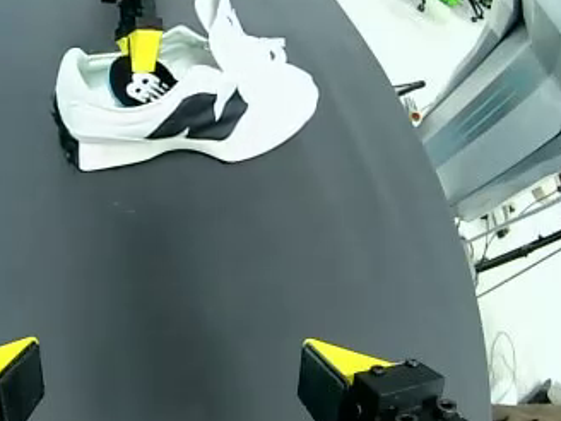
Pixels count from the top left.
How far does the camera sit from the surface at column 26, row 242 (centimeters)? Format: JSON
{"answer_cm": 27.2}
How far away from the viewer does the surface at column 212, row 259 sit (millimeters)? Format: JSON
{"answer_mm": 341}
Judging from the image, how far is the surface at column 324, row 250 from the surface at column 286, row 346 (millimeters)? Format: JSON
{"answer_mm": 111}
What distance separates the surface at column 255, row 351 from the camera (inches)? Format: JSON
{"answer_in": 12.8}
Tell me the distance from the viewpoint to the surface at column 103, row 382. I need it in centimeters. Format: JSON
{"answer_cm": 26.0}
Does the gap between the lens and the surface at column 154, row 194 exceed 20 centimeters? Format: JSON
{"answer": true}
